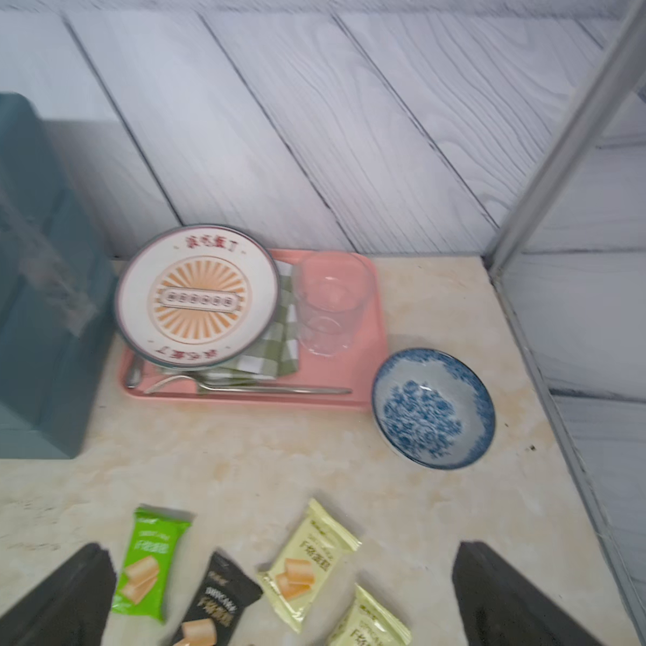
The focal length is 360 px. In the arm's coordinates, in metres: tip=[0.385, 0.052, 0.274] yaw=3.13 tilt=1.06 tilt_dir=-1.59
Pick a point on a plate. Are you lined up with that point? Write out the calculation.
Plate: at (198, 288)
Where the gripper would land if it went straight down: (290, 580)
Gap right in the picture ≈ -0.116 m
Gap up in the picture ≈ 0.289 m
Picture right, in the arm's axes = (cos(yaw), sin(yaw)) = (cos(3.13), sin(3.13)) = (-1.000, 0.012)
Picture up, in the arm's axes = (-sin(yaw), cos(yaw)) = (-0.012, -1.000)
Move = gap right × picture right + gap up × picture up = -0.116 × (-1.000, 0.012) + 0.289 × (-0.012, -1.000) = (0.113, -0.290) m
Goal = tip + move = (0.385, 0.052) + (0.113, -0.290) = (0.498, -0.238) m
Length of the move = √(0.113² + (-0.290)²) = 0.311 m
Lined up (within 0.02 m)? 0.311 ≥ 0.02, so no
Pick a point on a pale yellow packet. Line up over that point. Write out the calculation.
Pale yellow packet: at (320, 541)
Where the gripper would land if it went straight down: (290, 580)
Gap right in the picture ≈ 0.026 m
Gap up in the picture ≈ 0.028 m
Picture right, in the arm's axes = (cos(yaw), sin(yaw)) = (cos(3.13), sin(3.13)) = (-1.000, 0.012)
Picture up, in the arm's axes = (-sin(yaw), cos(yaw)) = (-0.012, -1.000)
Move = gap right × picture right + gap up × picture up = 0.026 × (-1.000, 0.012) + 0.028 × (-0.012, -1.000) = (-0.026, -0.028) m
Goal = tip + move = (0.385, 0.052) + (-0.026, -0.028) = (0.359, 0.024) m
Length of the move = √((-0.026)² + (-0.028)²) = 0.038 m
Already lined up (within 0.02 m)? 0.038 ≥ 0.02, so no
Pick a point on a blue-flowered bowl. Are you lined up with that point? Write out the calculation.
Blue-flowered bowl: at (431, 400)
Where the gripper would land if it went straight down: (290, 580)
Gap right in the picture ≈ 0.151 m
Gap up in the picture ≈ 0.154 m
Picture right, in the arm's axes = (cos(yaw), sin(yaw)) = (cos(3.13), sin(3.13)) = (-1.000, 0.012)
Picture up, in the arm's axes = (-sin(yaw), cos(yaw)) = (-0.012, -1.000)
Move = gap right × picture right + gap up × picture up = 0.151 × (-1.000, 0.012) + 0.154 × (-0.012, -1.000) = (-0.153, -0.152) m
Goal = tip + move = (0.385, 0.052) + (-0.153, -0.152) = (0.232, -0.100) m
Length of the move = √((-0.153)² + (-0.152)²) = 0.216 m
Lined up (within 0.02 m)? 0.216 ≥ 0.02, so no
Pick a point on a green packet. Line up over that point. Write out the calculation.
Green packet: at (159, 530)
Where the gripper would land if it went straight down: (290, 580)
Gap right in the picture ≈ -0.116 m
Gap up in the picture ≈ 0.035 m
Picture right, in the arm's axes = (cos(yaw), sin(yaw)) = (cos(3.13), sin(3.13)) = (-1.000, 0.012)
Picture up, in the arm's axes = (-sin(yaw), cos(yaw)) = (-0.012, -1.000)
Move = gap right × picture right + gap up × picture up = -0.116 × (-1.000, 0.012) + 0.035 × (-0.012, -1.000) = (0.116, -0.036) m
Goal = tip + move = (0.385, 0.052) + (0.116, -0.036) = (0.501, 0.016) m
Length of the move = √(0.116² + (-0.036)²) = 0.121 m
Already lined up (within 0.02 m)? 0.121 ≥ 0.02, so no
